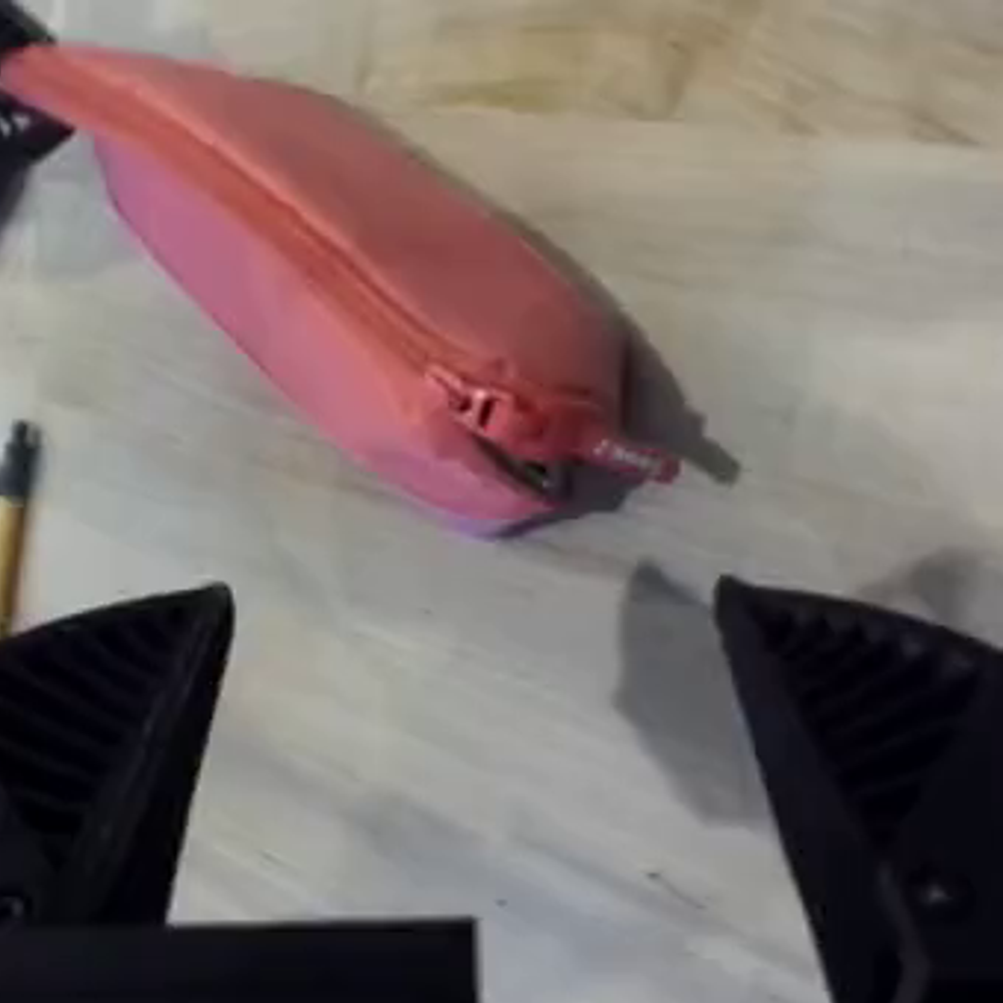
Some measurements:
Set the gripper width for the bag at (x=426, y=334): how wide is it? [centimeters] No need to be exact.
=> Probably around 8 cm.
Depth reading at the bag at (x=426, y=334)? [centimeters] No need to be exact.
=> That's 27 cm.
